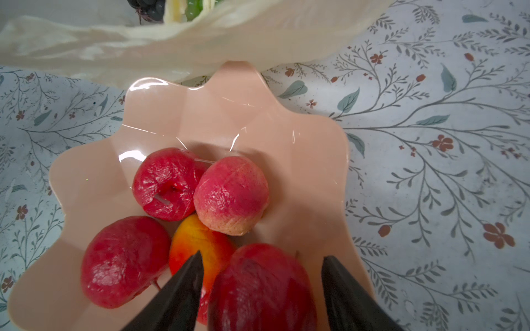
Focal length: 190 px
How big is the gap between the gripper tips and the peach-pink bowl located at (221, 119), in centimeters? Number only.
14

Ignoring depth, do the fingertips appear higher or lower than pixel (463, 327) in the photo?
higher

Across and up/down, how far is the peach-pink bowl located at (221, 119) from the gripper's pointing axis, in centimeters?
left by 4; up by 4

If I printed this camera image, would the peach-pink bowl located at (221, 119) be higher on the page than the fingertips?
yes

